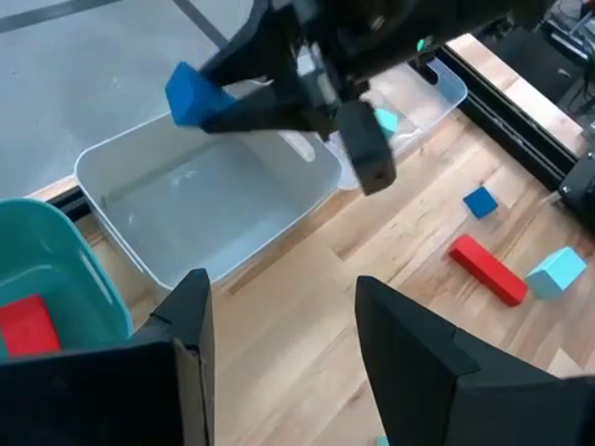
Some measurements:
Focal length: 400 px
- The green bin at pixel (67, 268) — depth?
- About 31.6 cm.
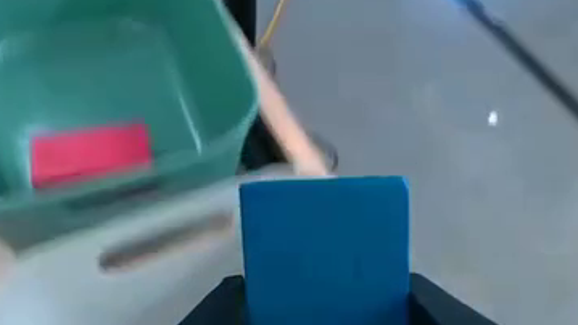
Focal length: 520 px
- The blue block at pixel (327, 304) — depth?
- About 8.9 cm.
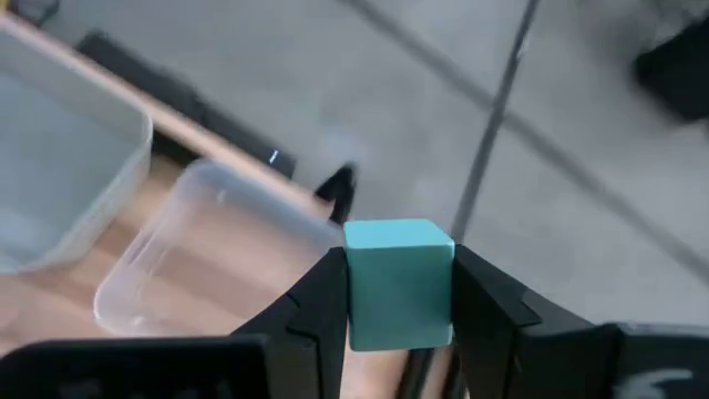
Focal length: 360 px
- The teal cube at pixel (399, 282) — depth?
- About 9.2 cm.
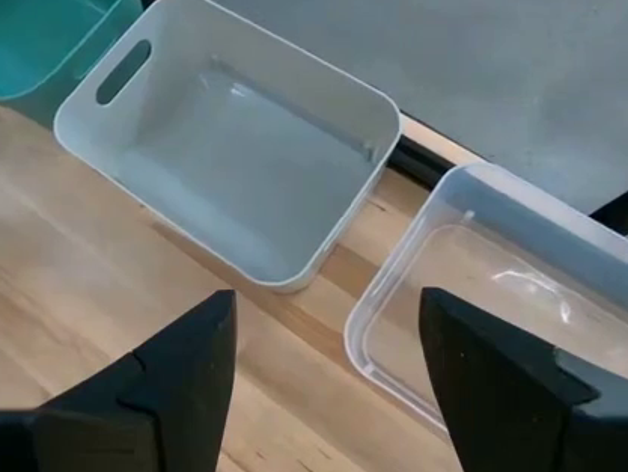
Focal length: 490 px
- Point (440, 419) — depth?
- About 32.8 cm.
